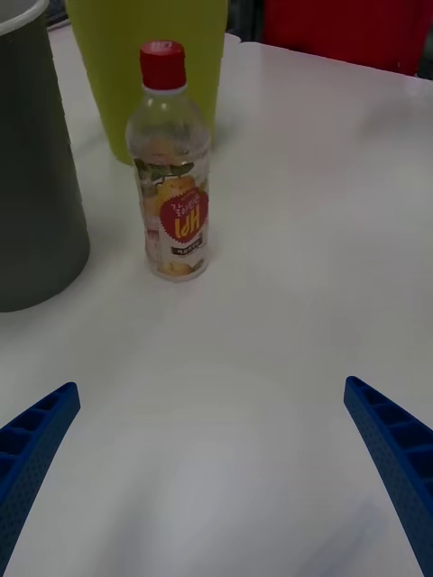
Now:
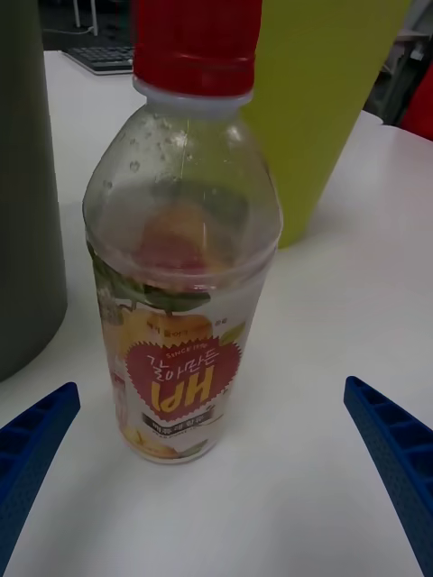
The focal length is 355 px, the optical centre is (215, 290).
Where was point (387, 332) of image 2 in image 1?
[278, 188]
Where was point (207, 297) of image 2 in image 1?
[192, 164]
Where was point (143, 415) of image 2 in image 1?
[171, 248]
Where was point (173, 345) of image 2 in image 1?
[183, 193]
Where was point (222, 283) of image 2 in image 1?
[196, 157]
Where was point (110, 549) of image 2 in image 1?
[178, 316]
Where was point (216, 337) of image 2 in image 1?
[197, 186]
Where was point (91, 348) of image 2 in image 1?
[115, 247]
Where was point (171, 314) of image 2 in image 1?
[180, 176]
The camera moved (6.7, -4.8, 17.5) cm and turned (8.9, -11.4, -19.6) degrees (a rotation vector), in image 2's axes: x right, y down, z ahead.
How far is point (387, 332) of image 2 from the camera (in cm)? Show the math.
Match in image 1: (278, 188)
Lens distortion: small
Without the rotation = (278, 188) rotated by (-8.9, 11.4, 19.6) degrees = (374, 280)
Shift in y = 280 - 332 = -52 px
Pixels from centre = 280 - 290 = -10 px
Depth = (focal length * move down - pixels from centre * move ahead) / shift = (355 * (-4.8) - (-10) * 17.5) / (-52) = (-1704 - (-175)) / (-52) = -1529 / (-52) = 29.4 cm
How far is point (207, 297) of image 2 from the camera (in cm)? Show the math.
Match in image 1: (192, 164)
Lens distortion: small
Without the rotation = (192, 164) rotated by (-8.9, 11.4, 19.6) degrees = (295, 232)
Shift in x = 295 - 207 = 88 px
Pixels from centre = 295 - 215 = 80 px
Depth = (focal length * move right - pixels from centre * move ahead) / shift = (355 * 6.7 - 80 * 17.5) / 88 = (2378.5 - 1400) / 88 = 978.5 / 88 = 11.1 cm
